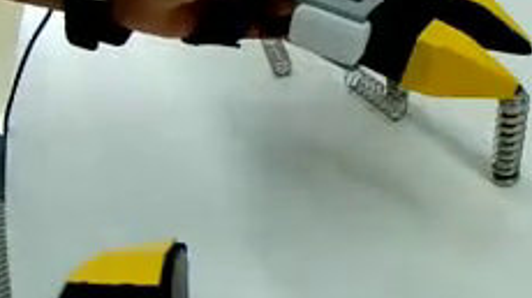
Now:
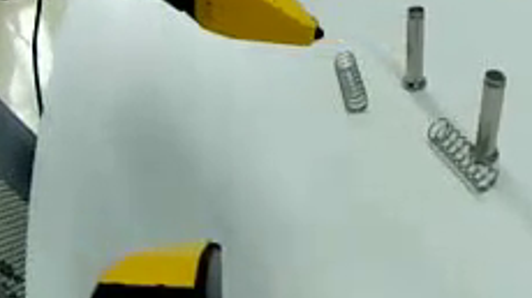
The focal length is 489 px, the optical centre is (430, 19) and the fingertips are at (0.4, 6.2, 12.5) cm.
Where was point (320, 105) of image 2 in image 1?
[255, 78]
